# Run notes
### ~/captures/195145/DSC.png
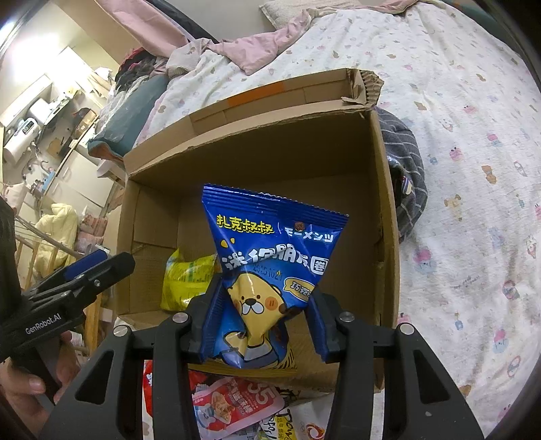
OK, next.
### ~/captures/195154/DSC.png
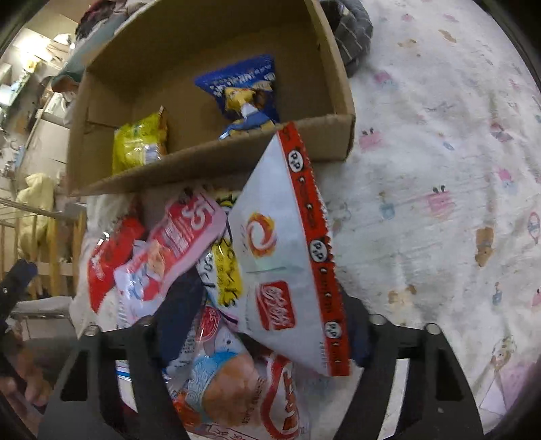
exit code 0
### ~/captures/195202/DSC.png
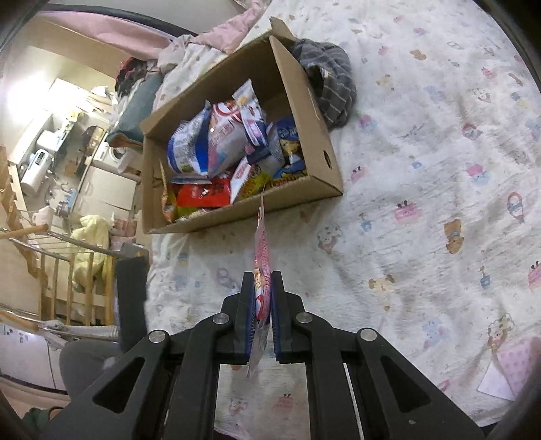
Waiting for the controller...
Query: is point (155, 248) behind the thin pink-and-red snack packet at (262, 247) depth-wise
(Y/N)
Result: Y
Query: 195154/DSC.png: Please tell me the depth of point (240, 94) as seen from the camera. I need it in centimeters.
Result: Relative to the camera, point (240, 94) sits at a depth of 13.0 centimetres.
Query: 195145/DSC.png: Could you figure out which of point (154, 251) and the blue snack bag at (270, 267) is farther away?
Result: Looking at point (154, 251) and the blue snack bag at (270, 267), the one further back is point (154, 251).
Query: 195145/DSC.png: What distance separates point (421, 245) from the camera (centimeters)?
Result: The depth of point (421, 245) is 16.7 centimetres.
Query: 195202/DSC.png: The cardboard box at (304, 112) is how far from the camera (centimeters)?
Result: The scene depth at the cardboard box at (304, 112) is 16.4 centimetres.
